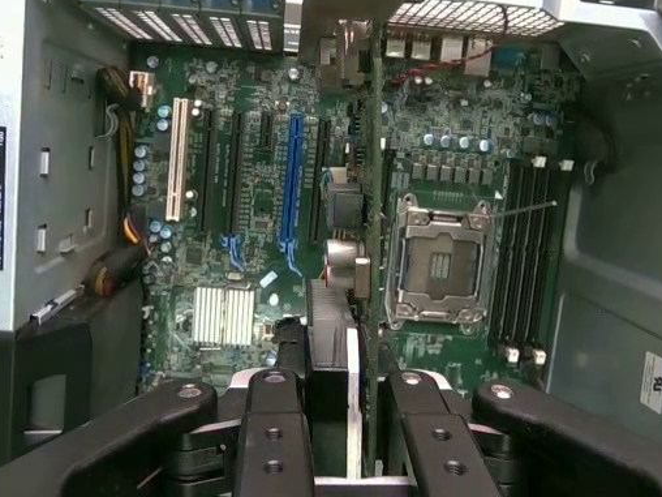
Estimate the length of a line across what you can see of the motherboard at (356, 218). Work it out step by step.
True size ≈ 30.7 cm
Edges: (146, 217), (560, 219)
Apparent size = √((560 - 146)² + (219 - 217)²) = 414 px
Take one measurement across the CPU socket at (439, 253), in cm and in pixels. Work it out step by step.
True size ≈ 8.5 cm
Edges: (433, 321), (444, 208)
Apparent size = √((444 - 433)² + (321 - 208)²) = 114 px
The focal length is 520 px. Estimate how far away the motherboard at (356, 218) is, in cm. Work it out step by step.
Depth = focal length × true size / apparent size = 520 × 30.7 / 414 = 38.6 cm
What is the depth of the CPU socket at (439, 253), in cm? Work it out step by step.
Depth = focal length × true size / apparent size = 520 × 8.5 / 114 = 38.8 cm
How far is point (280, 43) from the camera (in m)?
0.331
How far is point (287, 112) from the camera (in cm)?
37.1
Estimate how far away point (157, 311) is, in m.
0.379
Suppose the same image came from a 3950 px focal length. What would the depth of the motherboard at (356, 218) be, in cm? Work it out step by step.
Depth = focal length × true size / apparent size = 3950 × 30.7 / 414 = 292.9 cm
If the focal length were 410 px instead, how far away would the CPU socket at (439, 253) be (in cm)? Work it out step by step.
Depth = focal length × true size / apparent size = 410 × 8.5 / 114 = 30.6 cm
